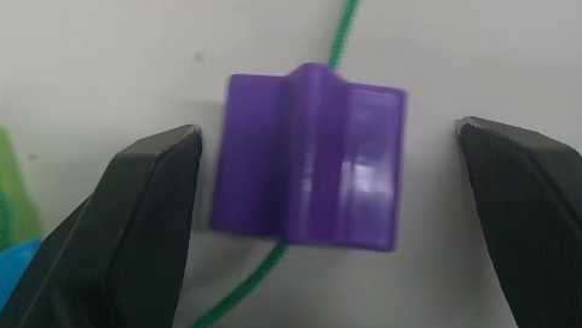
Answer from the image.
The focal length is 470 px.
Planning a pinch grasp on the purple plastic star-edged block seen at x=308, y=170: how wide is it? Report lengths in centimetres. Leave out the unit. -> 3.3
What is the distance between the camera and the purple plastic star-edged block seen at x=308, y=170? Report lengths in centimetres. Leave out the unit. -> 7.5
